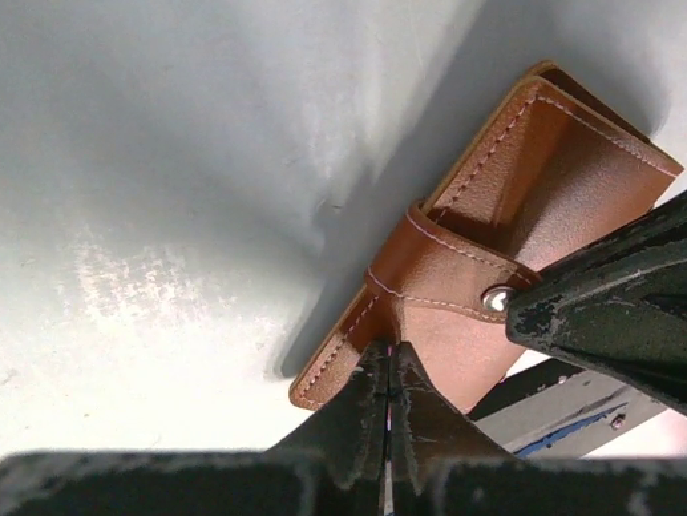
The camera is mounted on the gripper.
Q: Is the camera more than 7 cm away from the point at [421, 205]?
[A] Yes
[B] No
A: [A] Yes
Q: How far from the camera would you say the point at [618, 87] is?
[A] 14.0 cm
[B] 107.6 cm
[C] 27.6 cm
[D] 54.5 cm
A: [A] 14.0 cm
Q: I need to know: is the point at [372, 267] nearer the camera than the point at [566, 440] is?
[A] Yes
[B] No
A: [A] Yes
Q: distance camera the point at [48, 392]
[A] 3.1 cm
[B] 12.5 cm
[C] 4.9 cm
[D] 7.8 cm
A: [B] 12.5 cm
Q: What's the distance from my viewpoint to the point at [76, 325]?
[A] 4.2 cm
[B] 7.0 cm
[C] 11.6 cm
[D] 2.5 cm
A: [C] 11.6 cm
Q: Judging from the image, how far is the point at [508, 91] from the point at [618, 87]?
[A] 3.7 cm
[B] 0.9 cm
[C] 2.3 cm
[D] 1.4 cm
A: [A] 3.7 cm
